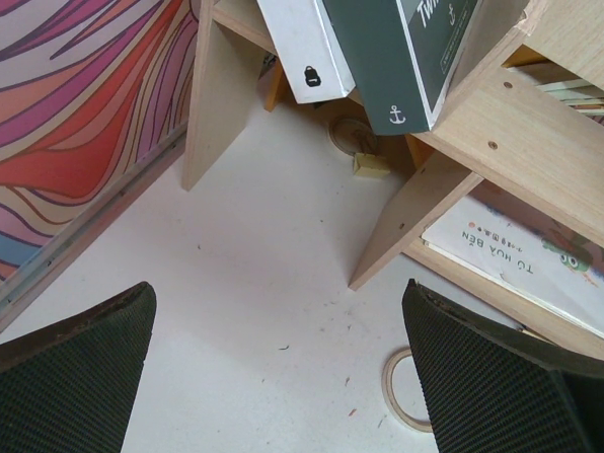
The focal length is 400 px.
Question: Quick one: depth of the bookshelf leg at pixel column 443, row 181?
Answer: approx. 37.1 centimeters

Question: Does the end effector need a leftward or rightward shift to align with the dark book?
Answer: right

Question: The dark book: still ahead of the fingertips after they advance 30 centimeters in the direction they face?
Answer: no

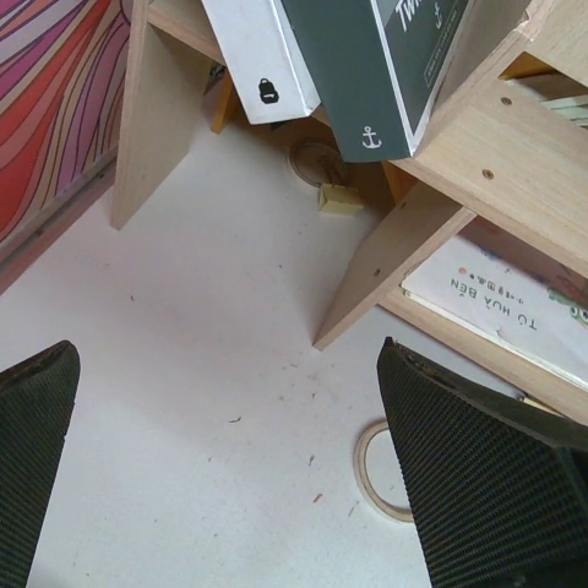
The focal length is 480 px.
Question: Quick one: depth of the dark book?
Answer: approx. 22.0 centimeters

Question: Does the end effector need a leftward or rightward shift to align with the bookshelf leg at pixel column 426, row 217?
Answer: right

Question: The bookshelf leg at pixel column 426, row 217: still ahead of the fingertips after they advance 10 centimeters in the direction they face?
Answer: yes

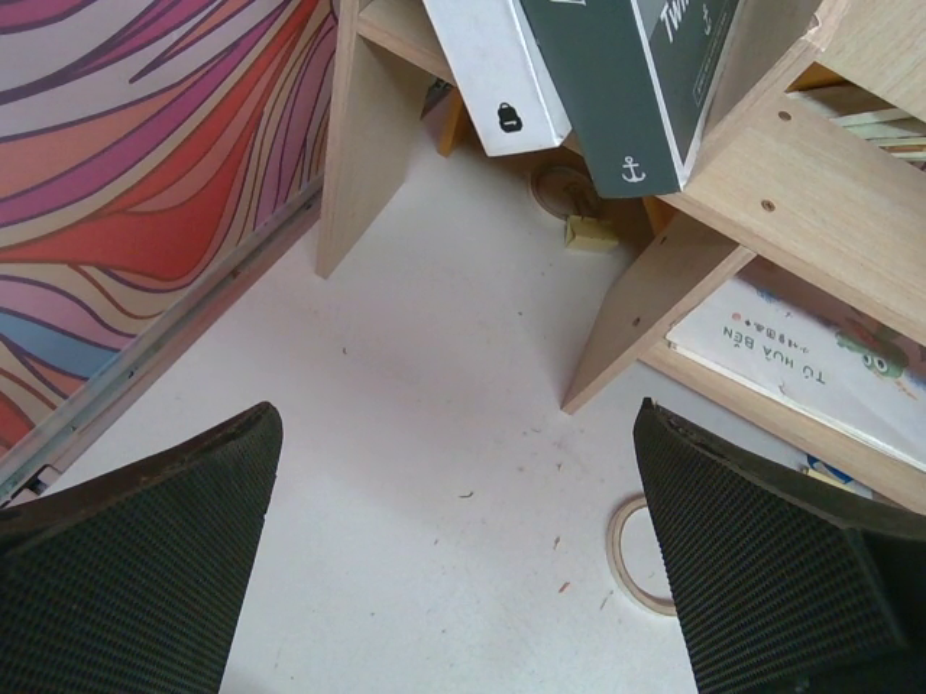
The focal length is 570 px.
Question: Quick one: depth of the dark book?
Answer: approx. 21.9 centimeters

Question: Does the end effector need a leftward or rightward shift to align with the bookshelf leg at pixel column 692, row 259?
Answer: right

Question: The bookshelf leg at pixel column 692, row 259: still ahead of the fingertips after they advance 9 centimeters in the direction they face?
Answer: yes

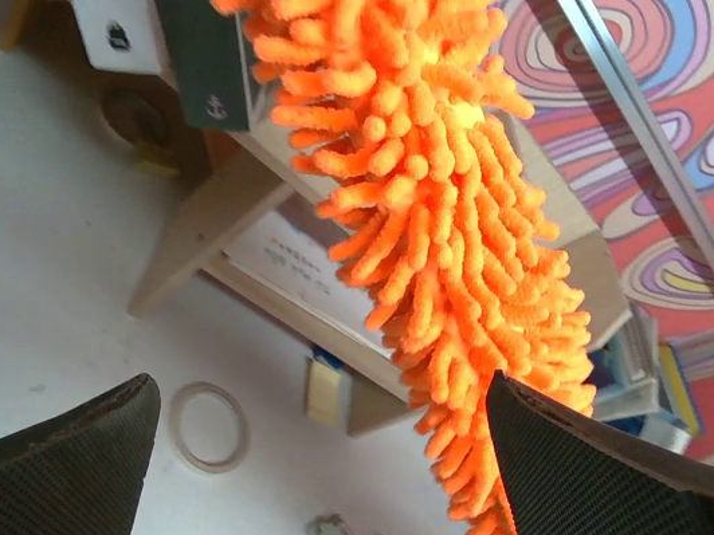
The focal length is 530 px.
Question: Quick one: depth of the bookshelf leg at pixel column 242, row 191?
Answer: approx. 45.6 centimeters

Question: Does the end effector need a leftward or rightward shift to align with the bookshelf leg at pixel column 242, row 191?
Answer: left

